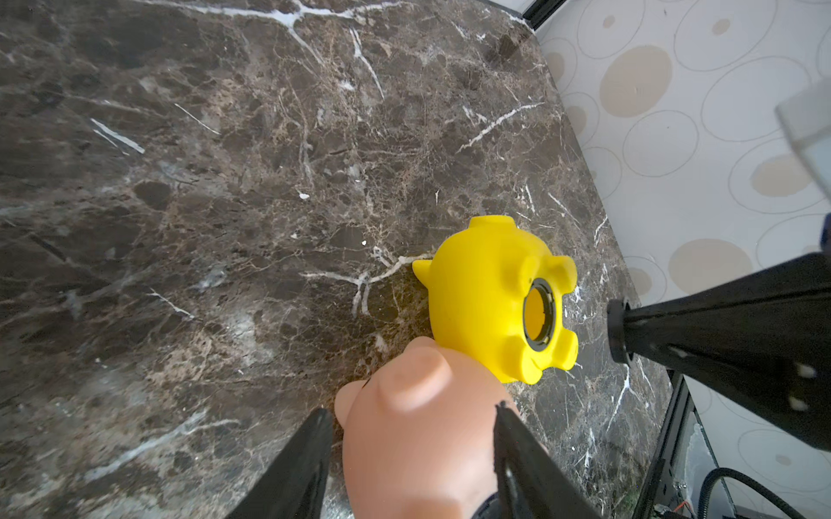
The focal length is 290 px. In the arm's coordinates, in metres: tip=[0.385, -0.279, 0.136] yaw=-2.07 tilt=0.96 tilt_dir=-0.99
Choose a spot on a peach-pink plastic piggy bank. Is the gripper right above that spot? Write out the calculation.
Peach-pink plastic piggy bank: at (417, 417)
Where the gripper would land: (308, 397)
Gap right in the picture ≈ 0.025 m
Gap up in the picture ≈ -0.004 m
Picture right, in the arm's axes = (cos(yaw), sin(yaw)) = (cos(-2.07), sin(-2.07)) = (-0.479, -0.878)
Picture up, in the arm's axes = (-sin(yaw), cos(yaw)) = (0.878, -0.479)
Move = gap right * picture right + gap up * picture up = 0.025 * (-0.479, -0.878) + (-0.004) * (0.878, -0.479) = (-0.015, -0.020) m
Goal = tip + move = (0.385, -0.279) + (-0.015, -0.020) = (0.370, -0.299) m
Distance to move = sqrt((-0.015)^2 + (-0.020)^2) = 0.025 m
Lined up (within 0.02 m)? 0.025 >= 0.02, so no
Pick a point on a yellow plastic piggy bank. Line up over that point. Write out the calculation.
Yellow plastic piggy bank: at (494, 278)
Where the gripper would land: (308, 397)
Gap right in the picture ≈ 0.083 m
Gap up in the picture ≈ 0.066 m
Picture right, in the arm's axes = (cos(yaw), sin(yaw)) = (cos(-2.07), sin(-2.07)) = (-0.479, -0.878)
Picture up, in the arm's axes = (-sin(yaw), cos(yaw)) = (0.878, -0.479)
Move = gap right * picture right + gap up * picture up = 0.083 * (-0.479, -0.878) + 0.066 * (0.878, -0.479) = (0.018, -0.104) m
Goal = tip + move = (0.385, -0.279) + (0.018, -0.104) = (0.403, -0.383) m
Distance to move = sqrt(0.018^2 + (-0.104)^2) = 0.106 m
Lined up before the move (within 0.02 m)? 0.106 >= 0.02, so no
